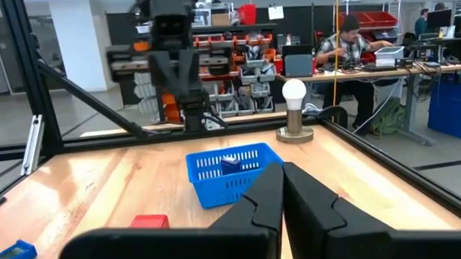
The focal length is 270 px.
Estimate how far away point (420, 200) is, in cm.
42.5
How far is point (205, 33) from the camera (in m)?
2.316
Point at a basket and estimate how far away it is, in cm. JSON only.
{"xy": [219, 188], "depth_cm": 42.7}
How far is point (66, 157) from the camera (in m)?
0.677
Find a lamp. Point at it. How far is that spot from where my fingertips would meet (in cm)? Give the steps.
Where the fingertips would meet: pixel (280, 172), depth ≈ 10.9 cm
Lamp: pixel (295, 134), depth ≈ 70.3 cm
Forward = object depth - fingertip depth = 70.3 - 10.9 = 59.4 cm
Right of the fingertips ≈ 9.6 cm
Down from the fingertips ≈ 0.3 cm
Straight-line distance = sqrt(forward^2 + right^2 + down^2) = sqrt(59.4^2 + 9.6^2 + 0.3^2) = 60.2 cm
